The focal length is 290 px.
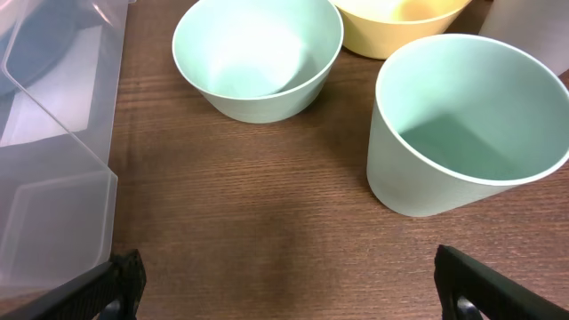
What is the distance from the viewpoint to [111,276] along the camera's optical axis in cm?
7.9

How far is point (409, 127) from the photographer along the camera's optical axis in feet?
0.616

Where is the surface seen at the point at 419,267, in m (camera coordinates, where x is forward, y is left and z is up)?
(0.168, -0.081, -0.063)

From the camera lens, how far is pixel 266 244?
0.181 metres

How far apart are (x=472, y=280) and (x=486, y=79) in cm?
11.0

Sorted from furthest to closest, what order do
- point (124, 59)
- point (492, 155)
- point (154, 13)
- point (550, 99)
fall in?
point (154, 13) > point (124, 59) > point (492, 155) > point (550, 99)

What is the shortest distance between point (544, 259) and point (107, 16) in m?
0.371

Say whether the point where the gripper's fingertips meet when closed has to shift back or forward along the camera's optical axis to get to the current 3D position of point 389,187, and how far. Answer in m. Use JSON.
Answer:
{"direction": "forward", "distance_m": 0.059}

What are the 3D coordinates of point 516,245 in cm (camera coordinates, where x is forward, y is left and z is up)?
(16.9, -13.9, -5.1)

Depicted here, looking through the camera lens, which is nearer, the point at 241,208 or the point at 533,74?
the point at 533,74

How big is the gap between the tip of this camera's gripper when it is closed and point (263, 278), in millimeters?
87

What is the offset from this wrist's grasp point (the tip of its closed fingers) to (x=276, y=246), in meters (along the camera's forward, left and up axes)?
(0.086, 0.003, -0.020)

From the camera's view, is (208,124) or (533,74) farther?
(208,124)

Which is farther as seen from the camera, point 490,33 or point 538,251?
point 490,33

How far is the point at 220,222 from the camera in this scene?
190 mm

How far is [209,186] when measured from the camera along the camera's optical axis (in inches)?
7.96

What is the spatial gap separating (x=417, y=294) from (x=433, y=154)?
0.089 m

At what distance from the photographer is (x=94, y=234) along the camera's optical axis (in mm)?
185

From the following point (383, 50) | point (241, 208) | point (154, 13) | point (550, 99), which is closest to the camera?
point (550, 99)

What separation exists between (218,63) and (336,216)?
6.26 inches

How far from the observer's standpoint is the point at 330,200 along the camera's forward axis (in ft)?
0.625

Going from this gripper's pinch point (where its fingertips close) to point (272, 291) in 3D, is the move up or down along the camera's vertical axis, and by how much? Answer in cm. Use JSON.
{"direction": "down", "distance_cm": 4.3}

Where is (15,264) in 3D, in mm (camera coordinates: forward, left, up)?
(136, 127, -50)

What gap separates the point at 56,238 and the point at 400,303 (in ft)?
0.642

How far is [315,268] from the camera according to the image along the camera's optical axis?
0.173 meters

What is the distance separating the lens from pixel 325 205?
0.189 metres

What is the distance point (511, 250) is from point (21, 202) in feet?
0.877
